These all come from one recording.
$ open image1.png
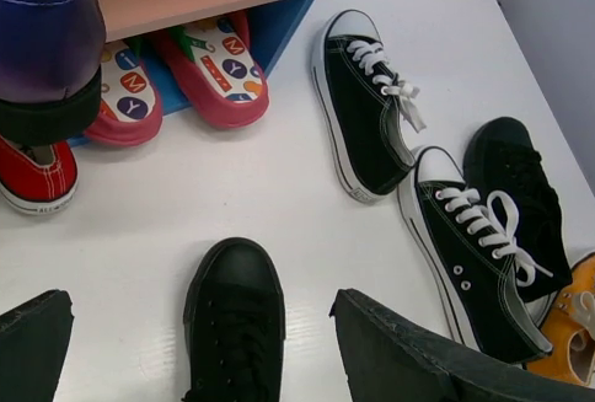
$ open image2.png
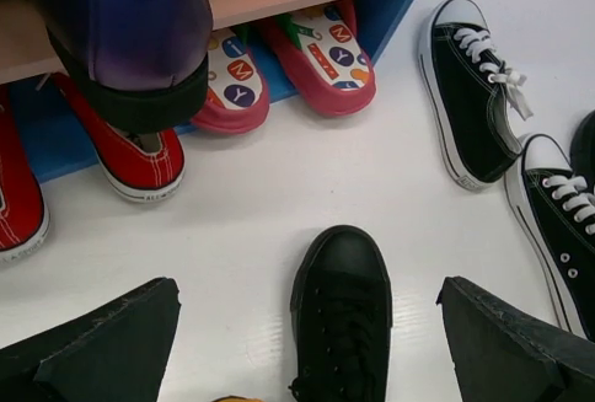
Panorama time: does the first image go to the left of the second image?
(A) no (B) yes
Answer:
A
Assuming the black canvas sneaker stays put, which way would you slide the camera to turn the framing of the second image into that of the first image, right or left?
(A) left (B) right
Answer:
B
